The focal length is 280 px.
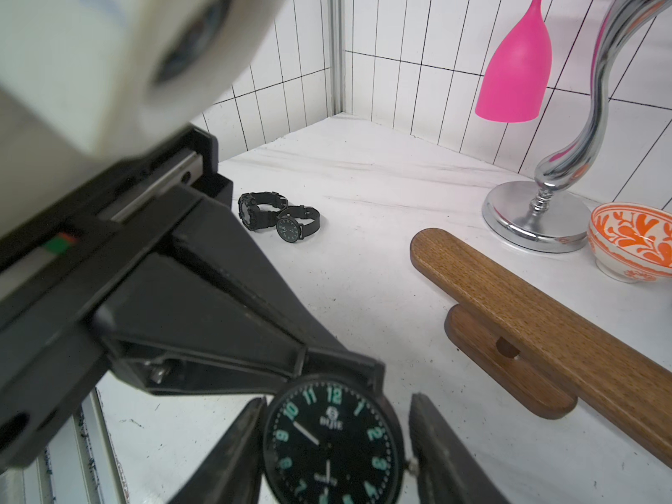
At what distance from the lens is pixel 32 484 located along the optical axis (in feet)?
0.764

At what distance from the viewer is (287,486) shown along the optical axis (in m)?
0.073

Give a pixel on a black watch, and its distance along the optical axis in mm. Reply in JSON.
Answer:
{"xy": [331, 441], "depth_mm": 72}

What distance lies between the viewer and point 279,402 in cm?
7.3

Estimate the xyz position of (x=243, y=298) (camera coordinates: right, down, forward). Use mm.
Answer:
(-29, 14, 88)

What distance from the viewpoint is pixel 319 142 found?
2.215 feet

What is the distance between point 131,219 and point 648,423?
31.0 cm

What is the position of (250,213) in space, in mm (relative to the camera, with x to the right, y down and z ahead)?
(-132, -55, 436)

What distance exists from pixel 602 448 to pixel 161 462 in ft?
1.252

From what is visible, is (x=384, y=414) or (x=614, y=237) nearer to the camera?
(x=384, y=414)

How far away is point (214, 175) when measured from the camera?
11.4cm

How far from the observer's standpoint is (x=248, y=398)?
0.924 feet

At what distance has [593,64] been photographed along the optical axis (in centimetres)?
32.2

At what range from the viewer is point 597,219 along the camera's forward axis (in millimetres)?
376

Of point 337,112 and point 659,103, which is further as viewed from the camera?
point 337,112

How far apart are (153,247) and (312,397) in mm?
58

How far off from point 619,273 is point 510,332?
0.227 metres

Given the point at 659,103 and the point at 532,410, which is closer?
the point at 532,410
